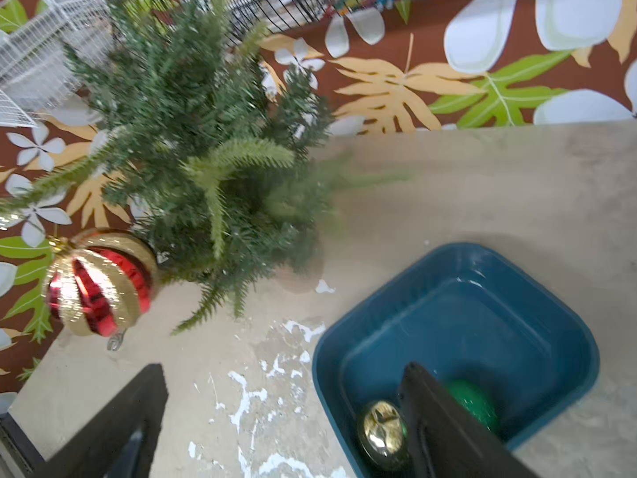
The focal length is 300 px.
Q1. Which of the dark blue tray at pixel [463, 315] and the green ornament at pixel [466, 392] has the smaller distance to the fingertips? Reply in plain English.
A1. Pretty sure it's the green ornament.

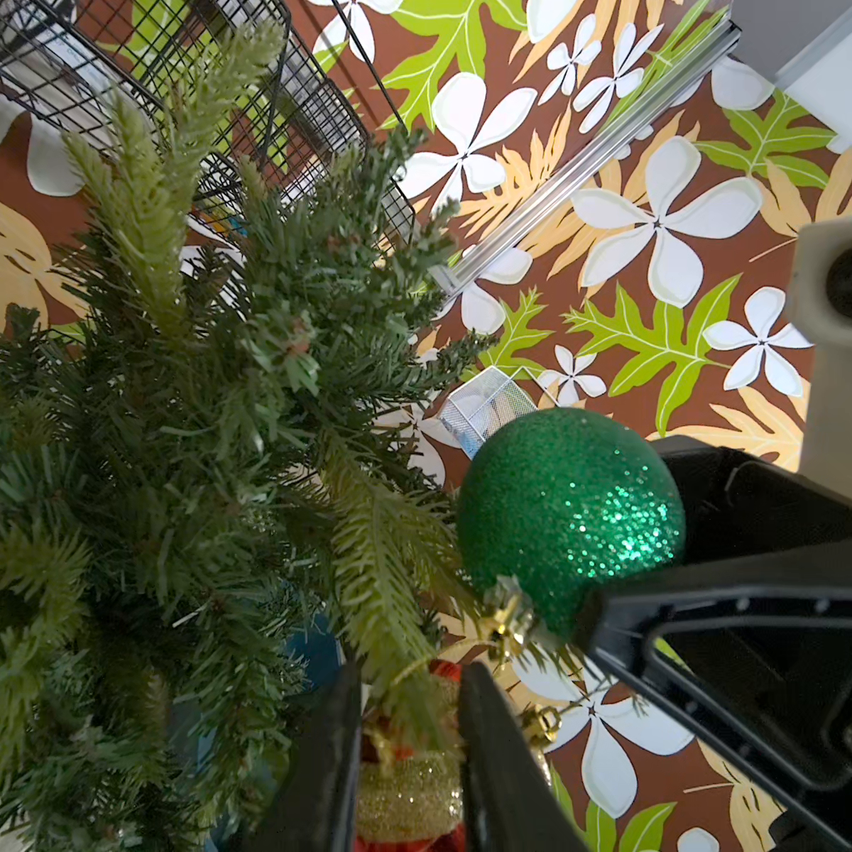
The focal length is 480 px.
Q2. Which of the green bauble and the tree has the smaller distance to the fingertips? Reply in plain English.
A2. Pretty sure it's the green bauble.

